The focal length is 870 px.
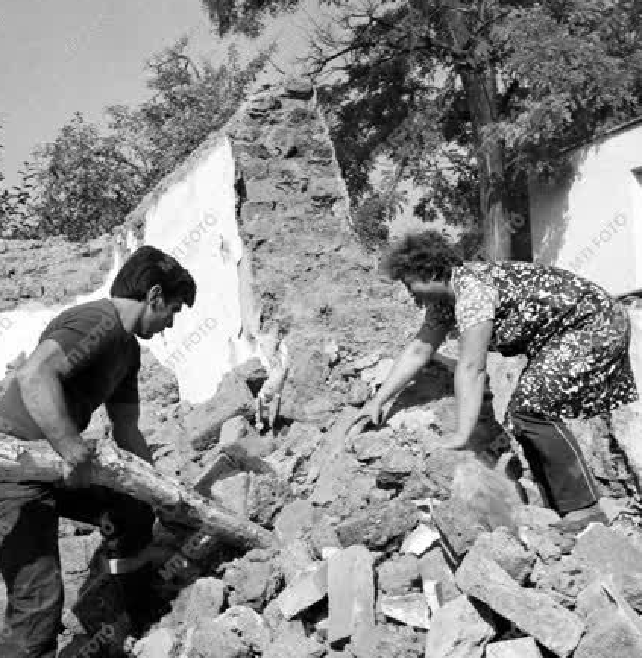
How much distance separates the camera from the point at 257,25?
11206 mm

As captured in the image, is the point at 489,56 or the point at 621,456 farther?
the point at 489,56

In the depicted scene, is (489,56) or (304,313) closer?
(304,313)

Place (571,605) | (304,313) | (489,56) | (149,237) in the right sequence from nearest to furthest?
1. (571,605)
2. (304,313)
3. (149,237)
4. (489,56)

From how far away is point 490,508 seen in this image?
3215mm

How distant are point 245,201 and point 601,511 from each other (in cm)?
302

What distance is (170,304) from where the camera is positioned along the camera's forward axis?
132 inches

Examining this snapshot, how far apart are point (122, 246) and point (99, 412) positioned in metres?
2.01

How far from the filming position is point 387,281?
5.48 meters

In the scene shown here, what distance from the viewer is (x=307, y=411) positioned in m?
4.62

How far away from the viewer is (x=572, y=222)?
378 inches

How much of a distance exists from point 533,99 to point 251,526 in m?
7.69

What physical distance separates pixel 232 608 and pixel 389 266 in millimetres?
1559

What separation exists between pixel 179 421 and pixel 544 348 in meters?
2.82

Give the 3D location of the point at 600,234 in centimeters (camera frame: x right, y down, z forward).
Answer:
(280, -93, 910)

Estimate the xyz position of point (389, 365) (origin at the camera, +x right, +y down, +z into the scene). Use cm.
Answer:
(35, 19, 454)

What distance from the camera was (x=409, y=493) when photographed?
11.6ft

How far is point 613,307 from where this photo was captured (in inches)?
143

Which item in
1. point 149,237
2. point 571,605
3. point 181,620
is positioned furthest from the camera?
point 149,237

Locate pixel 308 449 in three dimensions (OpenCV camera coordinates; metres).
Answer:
(-0.06, 0.60, 4.34)

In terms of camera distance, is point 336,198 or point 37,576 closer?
point 37,576

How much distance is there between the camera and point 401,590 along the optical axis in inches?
121

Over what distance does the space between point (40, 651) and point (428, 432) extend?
6.44ft
